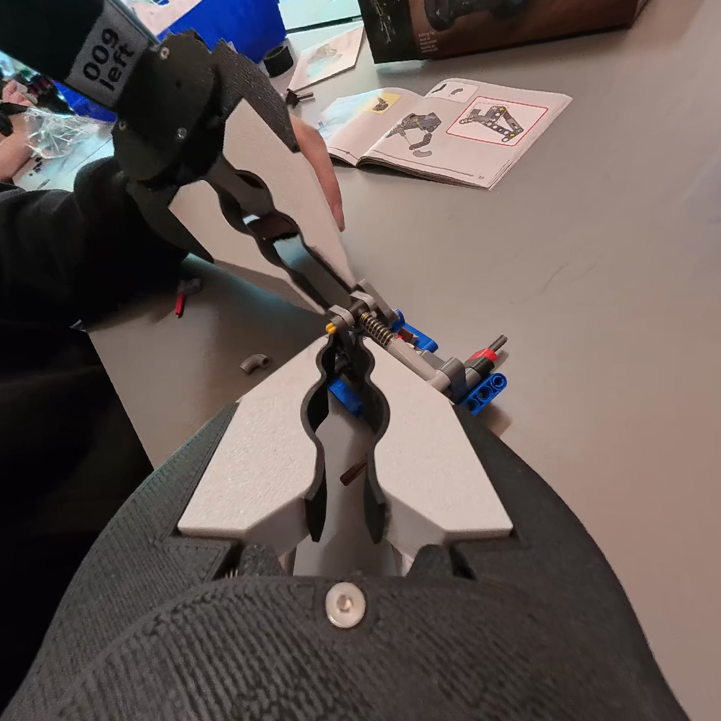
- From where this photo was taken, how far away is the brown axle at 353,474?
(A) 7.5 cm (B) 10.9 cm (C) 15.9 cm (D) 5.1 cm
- (C) 15.9 cm
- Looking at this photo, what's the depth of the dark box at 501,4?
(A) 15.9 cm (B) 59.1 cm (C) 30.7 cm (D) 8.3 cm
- (C) 30.7 cm
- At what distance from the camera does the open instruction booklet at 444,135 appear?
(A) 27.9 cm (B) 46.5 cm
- (A) 27.9 cm
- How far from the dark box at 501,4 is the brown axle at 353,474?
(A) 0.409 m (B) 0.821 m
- (A) 0.409 m
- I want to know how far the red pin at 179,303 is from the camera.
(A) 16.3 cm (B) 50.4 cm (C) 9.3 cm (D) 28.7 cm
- (D) 28.7 cm
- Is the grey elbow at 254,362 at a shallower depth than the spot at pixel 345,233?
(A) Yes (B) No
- (A) Yes
